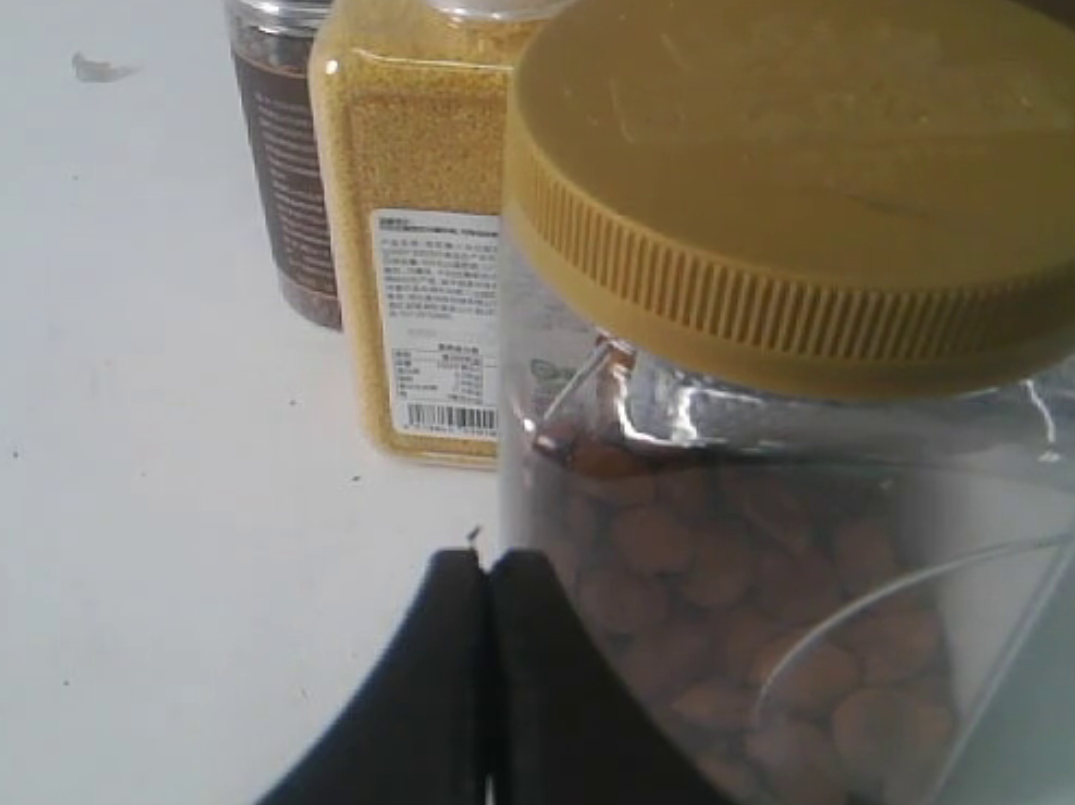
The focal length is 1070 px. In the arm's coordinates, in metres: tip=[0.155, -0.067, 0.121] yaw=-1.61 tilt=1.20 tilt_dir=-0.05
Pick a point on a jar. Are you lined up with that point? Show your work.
Jar: at (830, 209)
Spot straight below the gripper: below the picture
Offset right in the picture ≈ 0.042 m
Offset up in the picture ≈ 0.042 m
Picture right, in the arm's axes = (cos(yaw), sin(yaw)) = (cos(-1.61), sin(-1.61)) = (-0.039, -0.999)
Picture up, in the arm's axes = (-sin(yaw), cos(yaw)) = (0.999, -0.039)
Move = offset right × picture right + offset up × picture up = 0.042 × (-0.039, -0.999) + 0.042 × (0.999, -0.039) = (0.040, -0.044) m
Goal = tip + move = (0.155, -0.067) + (0.040, -0.044) = (0.195, -0.111) m
Distance to move = √(0.040² + (-0.044)²) = 0.059 m
Lined up (within 0.02 m)? 0.059 ≥ 0.02, so no
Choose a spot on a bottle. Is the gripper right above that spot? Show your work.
Bottle: at (418, 46)
Spot straight below the gripper: below the picture
Offset right in the picture ≈ -0.012 m
Offset up in the picture ≈ 0.138 m
Picture right, in the arm's axes = (cos(yaw), sin(yaw)) = (cos(-1.61), sin(-1.61)) = (-0.039, -0.999)
Picture up, in the arm's axes = (-sin(yaw), cos(yaw)) = (0.999, -0.039)
Move = offset right × picture right + offset up × picture up = -0.012 × (-0.039, -0.999) + 0.138 × (0.999, -0.039) = (0.138, 0.007) m
Goal = tip + move = (0.155, -0.067) + (0.138, 0.007) = (0.293, -0.060) m
Distance to move = √(0.138² + 0.007²) = 0.138 m
Lined up (within 0.02 m)? 0.138 ≥ 0.02, so no
